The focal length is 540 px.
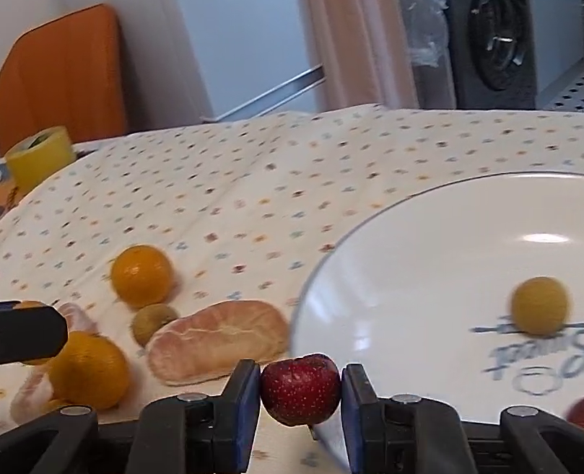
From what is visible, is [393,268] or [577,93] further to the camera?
[577,93]

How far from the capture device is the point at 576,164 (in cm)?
33.9

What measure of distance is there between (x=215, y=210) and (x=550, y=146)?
0.254m

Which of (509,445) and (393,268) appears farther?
(393,268)

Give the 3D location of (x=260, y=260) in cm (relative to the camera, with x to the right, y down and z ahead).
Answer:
(-1.9, 1.5, 33.3)

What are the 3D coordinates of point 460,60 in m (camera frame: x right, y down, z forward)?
(0.518, -0.550, 1.550)

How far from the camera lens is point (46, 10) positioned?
1.228 metres

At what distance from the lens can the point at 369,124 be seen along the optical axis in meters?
0.469

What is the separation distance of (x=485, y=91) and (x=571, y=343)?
1663mm

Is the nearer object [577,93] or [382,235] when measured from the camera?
[382,235]

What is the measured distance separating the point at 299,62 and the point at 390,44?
242mm

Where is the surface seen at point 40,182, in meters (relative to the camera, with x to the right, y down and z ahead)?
(-0.281, -0.061, 0.553)

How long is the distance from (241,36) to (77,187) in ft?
2.140

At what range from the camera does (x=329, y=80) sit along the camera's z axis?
1227 mm

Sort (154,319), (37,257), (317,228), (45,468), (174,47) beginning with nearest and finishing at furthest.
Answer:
(45,468)
(154,319)
(317,228)
(37,257)
(174,47)

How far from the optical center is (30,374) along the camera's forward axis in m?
0.270

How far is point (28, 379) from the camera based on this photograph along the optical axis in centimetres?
26.7

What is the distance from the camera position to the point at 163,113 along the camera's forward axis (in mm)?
1140

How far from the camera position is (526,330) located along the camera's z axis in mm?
219

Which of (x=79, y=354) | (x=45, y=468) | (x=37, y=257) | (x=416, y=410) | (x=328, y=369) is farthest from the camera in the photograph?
(x=37, y=257)

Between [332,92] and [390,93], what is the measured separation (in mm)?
153

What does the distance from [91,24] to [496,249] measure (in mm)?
1084

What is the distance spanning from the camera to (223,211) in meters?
0.383
